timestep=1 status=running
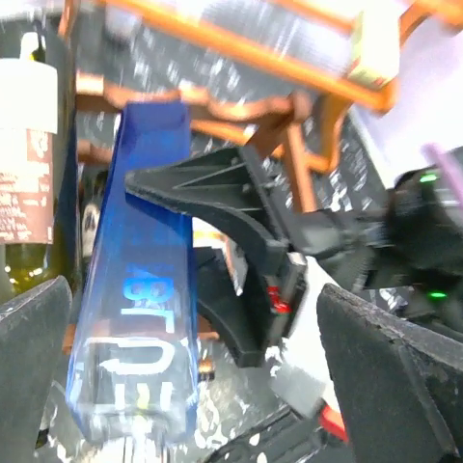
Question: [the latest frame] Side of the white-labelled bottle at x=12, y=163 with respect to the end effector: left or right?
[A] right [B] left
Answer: B

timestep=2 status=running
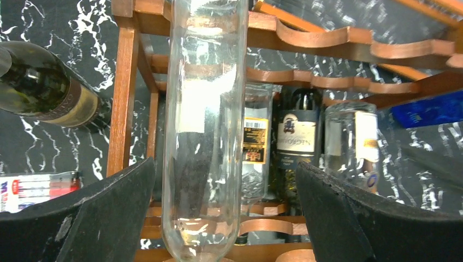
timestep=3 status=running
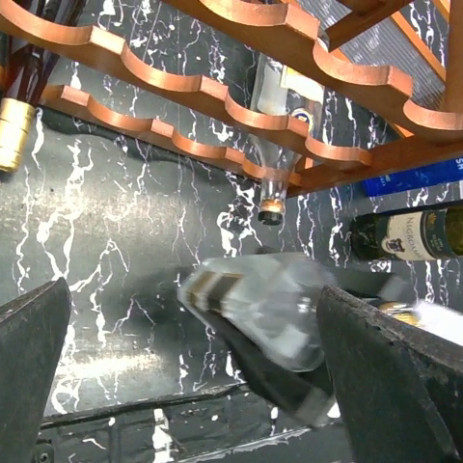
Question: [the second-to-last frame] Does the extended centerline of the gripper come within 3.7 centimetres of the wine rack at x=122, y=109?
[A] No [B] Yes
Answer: A

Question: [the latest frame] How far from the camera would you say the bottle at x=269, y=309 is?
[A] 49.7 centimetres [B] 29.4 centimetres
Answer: B

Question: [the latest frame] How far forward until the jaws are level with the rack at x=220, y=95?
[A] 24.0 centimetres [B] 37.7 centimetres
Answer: A

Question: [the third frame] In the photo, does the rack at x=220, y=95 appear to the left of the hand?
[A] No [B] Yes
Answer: A

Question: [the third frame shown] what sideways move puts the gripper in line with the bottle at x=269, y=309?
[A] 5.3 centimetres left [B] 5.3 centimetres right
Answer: B

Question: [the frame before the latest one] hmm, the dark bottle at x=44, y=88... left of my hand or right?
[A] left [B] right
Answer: A

